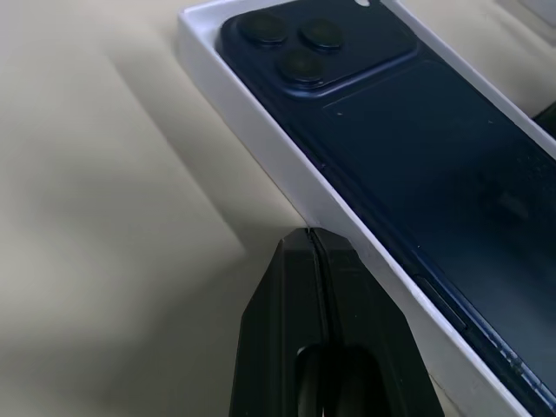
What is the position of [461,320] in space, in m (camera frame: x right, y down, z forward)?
(0.044, 0.026, 0.081)

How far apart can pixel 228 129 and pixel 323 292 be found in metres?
0.07

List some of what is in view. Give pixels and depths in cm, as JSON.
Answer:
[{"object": "white box", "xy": [260, 130], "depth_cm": 10.1}]

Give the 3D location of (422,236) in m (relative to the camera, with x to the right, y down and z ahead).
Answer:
(0.037, 0.007, 0.088)

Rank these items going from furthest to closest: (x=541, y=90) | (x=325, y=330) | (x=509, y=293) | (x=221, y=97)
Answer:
(x=541, y=90), (x=221, y=97), (x=509, y=293), (x=325, y=330)

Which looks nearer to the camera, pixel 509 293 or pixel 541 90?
pixel 509 293

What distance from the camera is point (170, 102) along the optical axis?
114 mm

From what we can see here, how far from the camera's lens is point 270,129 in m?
0.10

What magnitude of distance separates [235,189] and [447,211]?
6.1 centimetres

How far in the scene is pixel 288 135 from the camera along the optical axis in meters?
0.10

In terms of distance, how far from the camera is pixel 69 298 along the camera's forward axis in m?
0.08

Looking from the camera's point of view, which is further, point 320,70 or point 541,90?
point 541,90

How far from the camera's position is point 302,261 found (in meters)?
0.07

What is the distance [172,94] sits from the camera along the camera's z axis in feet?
0.38

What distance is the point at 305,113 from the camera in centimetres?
9.9

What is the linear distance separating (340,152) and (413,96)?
0.129 ft

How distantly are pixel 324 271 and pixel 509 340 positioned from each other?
1.95 inches

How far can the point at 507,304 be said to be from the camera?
8.4 cm
